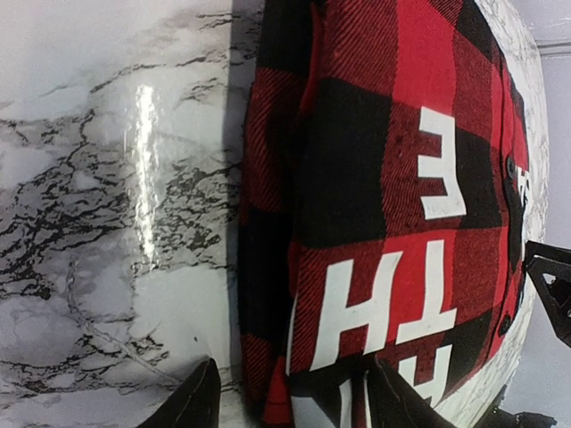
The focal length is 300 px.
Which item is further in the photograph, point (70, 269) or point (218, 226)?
point (218, 226)

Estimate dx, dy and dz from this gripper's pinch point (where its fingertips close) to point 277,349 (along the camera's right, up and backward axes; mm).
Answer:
(-5, 11, 0)

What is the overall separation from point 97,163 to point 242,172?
4.3 centimetres

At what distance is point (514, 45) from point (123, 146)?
451mm

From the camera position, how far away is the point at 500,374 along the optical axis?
40.0 centimetres

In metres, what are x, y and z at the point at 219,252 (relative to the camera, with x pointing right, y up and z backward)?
(-0.023, -0.010, -0.094)

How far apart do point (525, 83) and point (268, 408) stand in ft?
1.55

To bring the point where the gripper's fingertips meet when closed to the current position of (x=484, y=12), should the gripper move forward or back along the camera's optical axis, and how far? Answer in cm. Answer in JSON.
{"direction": "forward", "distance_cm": 11.8}

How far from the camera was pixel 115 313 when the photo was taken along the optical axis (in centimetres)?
7.6

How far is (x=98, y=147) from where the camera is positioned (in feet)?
0.23

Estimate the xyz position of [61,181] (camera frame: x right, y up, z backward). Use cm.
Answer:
(-6.2, 1.0, -6.4)

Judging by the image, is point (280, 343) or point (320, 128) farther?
point (280, 343)

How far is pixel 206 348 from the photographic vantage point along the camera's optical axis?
0.308 feet

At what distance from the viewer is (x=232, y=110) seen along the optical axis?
3.55 inches

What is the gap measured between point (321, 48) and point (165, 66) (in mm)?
46

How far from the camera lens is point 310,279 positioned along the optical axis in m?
0.08

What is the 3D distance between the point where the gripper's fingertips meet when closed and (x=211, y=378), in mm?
28

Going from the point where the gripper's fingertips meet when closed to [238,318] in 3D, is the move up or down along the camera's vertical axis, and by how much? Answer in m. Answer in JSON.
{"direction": "up", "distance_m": 0.019}

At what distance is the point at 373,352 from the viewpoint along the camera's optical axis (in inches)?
3.73

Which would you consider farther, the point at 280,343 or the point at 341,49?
the point at 280,343

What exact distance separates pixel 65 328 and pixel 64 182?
1.66 inches

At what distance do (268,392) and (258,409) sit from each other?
24 millimetres

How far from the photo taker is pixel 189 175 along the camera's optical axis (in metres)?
0.09

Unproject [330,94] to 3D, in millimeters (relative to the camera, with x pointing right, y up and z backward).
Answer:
(10, 31, -70)

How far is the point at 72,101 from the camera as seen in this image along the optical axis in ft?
0.21
